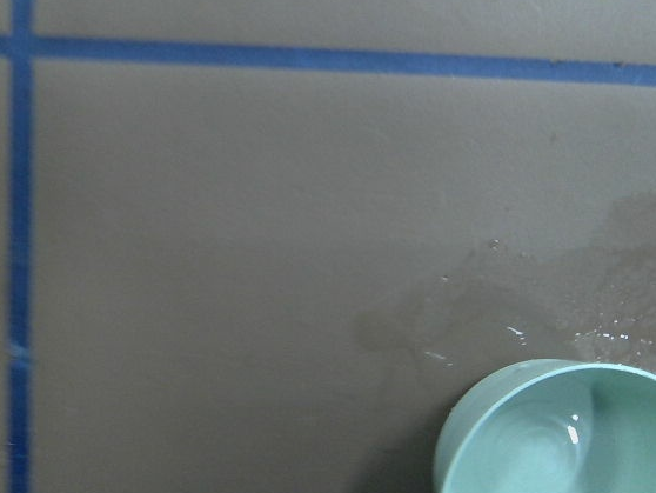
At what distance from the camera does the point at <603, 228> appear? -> about 25.9 centimetres
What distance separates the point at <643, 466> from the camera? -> about 24.5 centimetres
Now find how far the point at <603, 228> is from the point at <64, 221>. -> about 24.4 centimetres
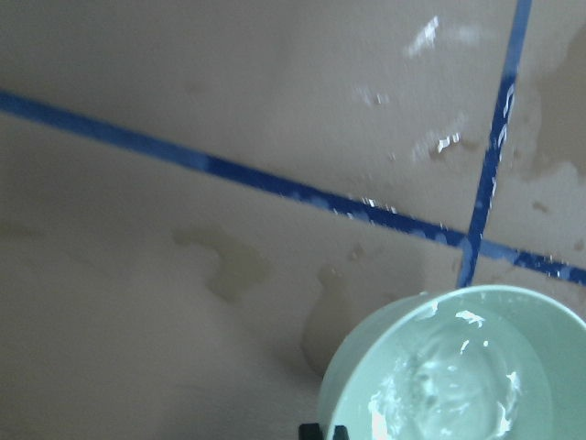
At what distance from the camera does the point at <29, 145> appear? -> about 20.2 centimetres
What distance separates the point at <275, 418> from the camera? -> about 22.8 centimetres
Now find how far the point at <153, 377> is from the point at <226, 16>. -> about 18.8 centimetres
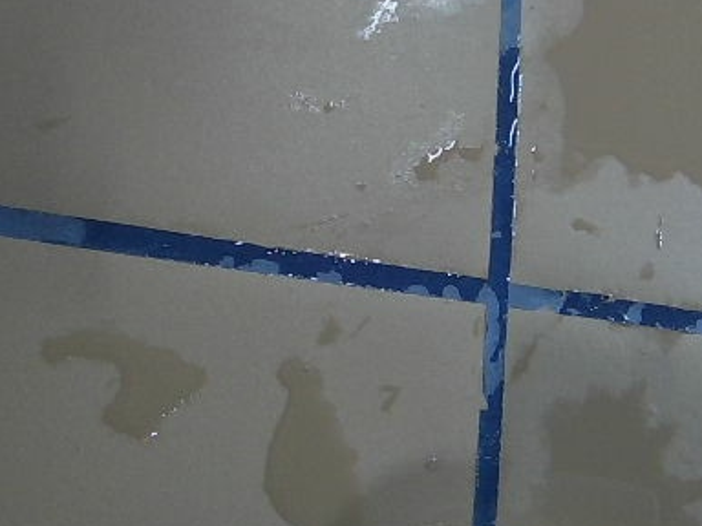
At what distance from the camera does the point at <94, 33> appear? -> about 28.8 centimetres
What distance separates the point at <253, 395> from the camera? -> about 29.8 centimetres
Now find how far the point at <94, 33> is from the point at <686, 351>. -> about 27.5 centimetres
